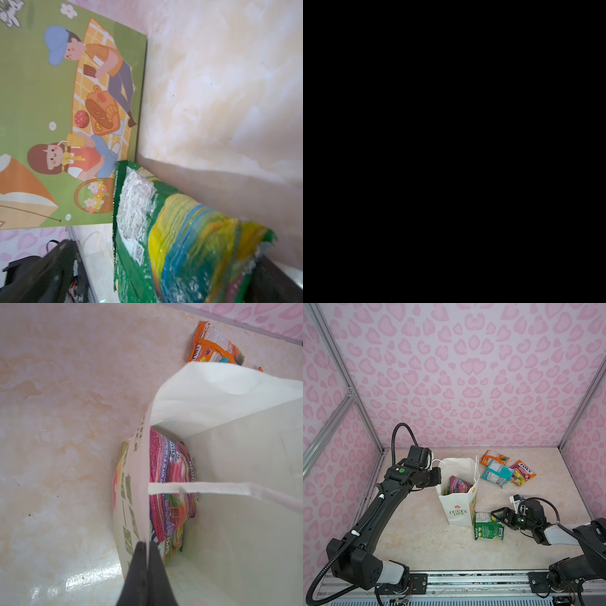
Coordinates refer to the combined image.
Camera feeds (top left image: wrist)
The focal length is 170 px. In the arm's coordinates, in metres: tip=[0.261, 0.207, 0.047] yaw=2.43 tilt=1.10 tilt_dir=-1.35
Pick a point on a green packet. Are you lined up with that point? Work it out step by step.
Green packet: at (174, 236)
Going straight down, the gripper lands at: (158, 247)
Error right in the image ≈ 0.012 m
Error up in the image ≈ 0.009 m
Image right, in the arm's axes = (cos(yaw), sin(yaw)) = (cos(2.43), sin(2.43)) = (-0.757, 0.653)
Image up, in the arm's axes = (-sin(yaw), cos(yaw)) = (-0.653, -0.757)
Move = error right × image right + error up × image up = 0.012 × (-0.757, 0.653) + 0.009 × (-0.653, -0.757) = (-0.015, 0.001) m
New position = tip + move = (0.261, 0.207) + (-0.015, 0.001) = (0.246, 0.208) m
Length of the move = √((-0.015)² + 0.001²) = 0.015 m
Lined up (within 0.02 m)? 0.015 < 0.02, so yes
